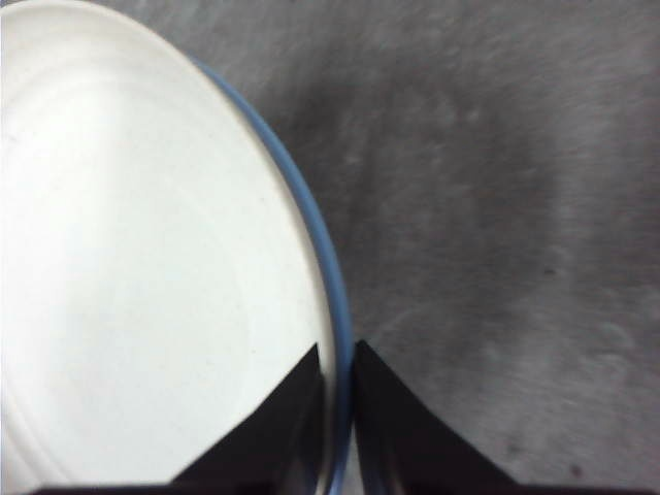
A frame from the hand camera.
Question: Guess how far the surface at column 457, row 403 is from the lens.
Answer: 21 centimeters

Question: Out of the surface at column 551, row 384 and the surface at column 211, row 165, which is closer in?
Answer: the surface at column 211, row 165

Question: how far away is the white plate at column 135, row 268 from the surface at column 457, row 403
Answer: 15 centimeters

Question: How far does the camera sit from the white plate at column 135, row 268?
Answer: 16 centimeters

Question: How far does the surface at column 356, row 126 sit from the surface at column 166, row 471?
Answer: 19 centimeters

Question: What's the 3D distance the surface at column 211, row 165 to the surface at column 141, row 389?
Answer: 9 centimeters

